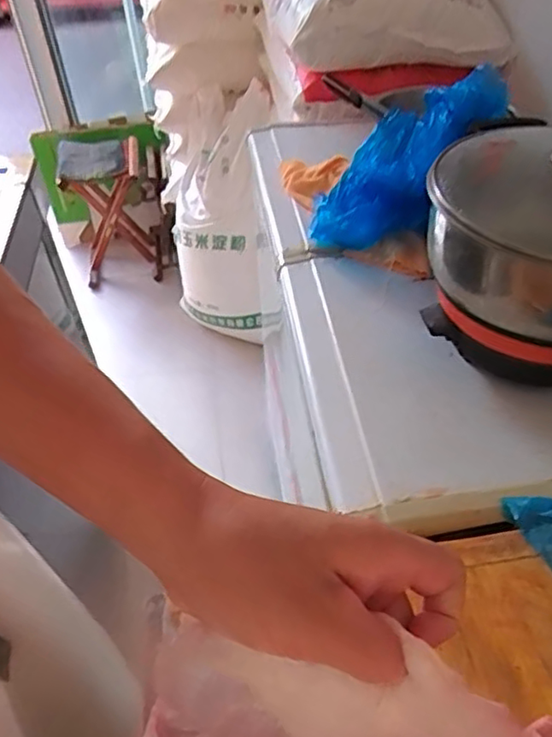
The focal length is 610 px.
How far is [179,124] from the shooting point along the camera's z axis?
2.121 m

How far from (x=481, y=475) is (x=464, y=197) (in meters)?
0.312

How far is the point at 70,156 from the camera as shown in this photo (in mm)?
2386

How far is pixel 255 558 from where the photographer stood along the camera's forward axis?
243 mm

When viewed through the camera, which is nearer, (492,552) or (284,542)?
(284,542)

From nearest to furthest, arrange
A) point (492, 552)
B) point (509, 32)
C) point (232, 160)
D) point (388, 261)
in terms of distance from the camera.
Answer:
point (492, 552) < point (388, 261) < point (509, 32) < point (232, 160)

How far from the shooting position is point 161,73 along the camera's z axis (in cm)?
207.6

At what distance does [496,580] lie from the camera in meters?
0.502

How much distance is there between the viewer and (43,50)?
2.504 meters

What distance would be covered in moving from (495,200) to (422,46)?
0.757 m

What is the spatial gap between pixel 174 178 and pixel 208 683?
2072 millimetres

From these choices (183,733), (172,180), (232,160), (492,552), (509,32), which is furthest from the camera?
(172,180)

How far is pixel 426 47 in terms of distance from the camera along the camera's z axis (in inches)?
50.55

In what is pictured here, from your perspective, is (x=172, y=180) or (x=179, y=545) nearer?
(x=179, y=545)

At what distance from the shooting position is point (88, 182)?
7.815 ft

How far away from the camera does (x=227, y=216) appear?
204.3 cm

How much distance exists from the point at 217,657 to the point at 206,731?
118 mm

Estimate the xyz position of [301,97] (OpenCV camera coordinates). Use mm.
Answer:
(58, -550, 1351)

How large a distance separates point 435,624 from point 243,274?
1.793 m

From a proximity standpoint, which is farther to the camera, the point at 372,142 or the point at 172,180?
the point at 172,180

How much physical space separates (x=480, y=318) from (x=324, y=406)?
0.711ft

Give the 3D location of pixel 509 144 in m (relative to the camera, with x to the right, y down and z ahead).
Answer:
(0.242, -0.228, 0.649)

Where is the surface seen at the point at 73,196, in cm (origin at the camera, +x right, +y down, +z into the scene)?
(-77.3, -64.7, 256.4)
